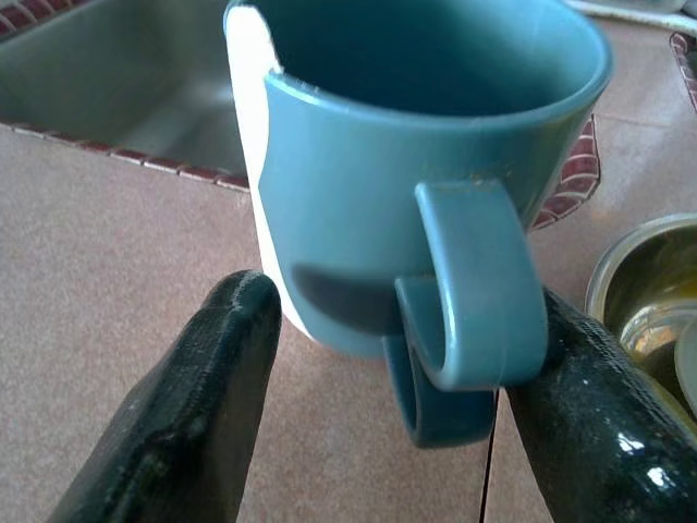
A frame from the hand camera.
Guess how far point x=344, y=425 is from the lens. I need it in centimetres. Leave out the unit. 12.9
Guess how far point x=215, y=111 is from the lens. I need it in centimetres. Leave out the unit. 51.1
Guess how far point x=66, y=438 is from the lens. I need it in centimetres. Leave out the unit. 12.4
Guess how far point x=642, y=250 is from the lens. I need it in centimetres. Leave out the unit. 14.7
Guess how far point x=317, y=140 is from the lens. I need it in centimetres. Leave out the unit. 7.6
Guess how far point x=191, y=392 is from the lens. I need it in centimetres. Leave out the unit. 6.1
